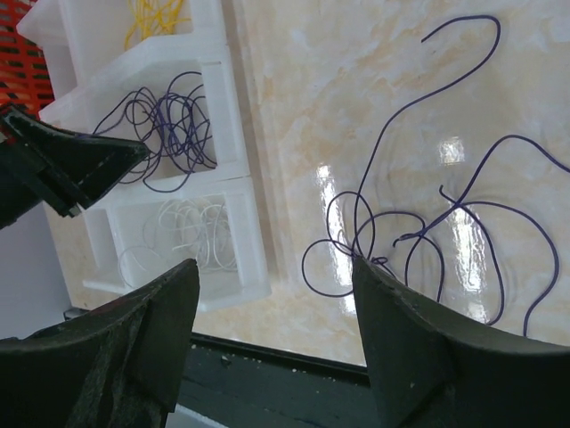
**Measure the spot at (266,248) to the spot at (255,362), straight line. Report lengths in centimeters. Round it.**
15 cm

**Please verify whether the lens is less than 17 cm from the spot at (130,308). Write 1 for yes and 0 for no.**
1

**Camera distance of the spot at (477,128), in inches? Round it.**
9 in

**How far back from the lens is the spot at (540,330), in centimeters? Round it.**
24 cm

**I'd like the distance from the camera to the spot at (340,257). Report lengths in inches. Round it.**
13 in

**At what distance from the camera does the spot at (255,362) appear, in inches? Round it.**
17 in

